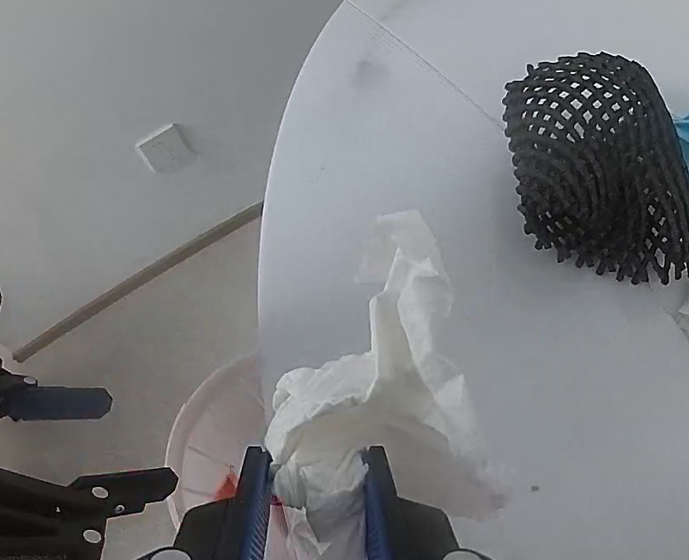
Question: Which object has the greater depth, the spot at pixel (x=551, y=103) or the spot at pixel (x=1, y=225)?
Answer: Probably the spot at pixel (x=1, y=225).

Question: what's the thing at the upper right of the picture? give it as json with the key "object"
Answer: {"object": "black mesh material"}

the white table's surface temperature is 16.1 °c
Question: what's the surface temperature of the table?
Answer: 16.1 °c

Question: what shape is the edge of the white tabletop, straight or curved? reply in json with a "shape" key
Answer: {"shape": "curved"}

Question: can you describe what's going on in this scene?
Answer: a gripper with dark blue-lined jaws is holding a crumpled piece of white tissue at the edge of a white table. a black mesh item sits on the table to the right, and a pinkish bin is below the table edge. there's a plain wall with a small white wall plate in the background.

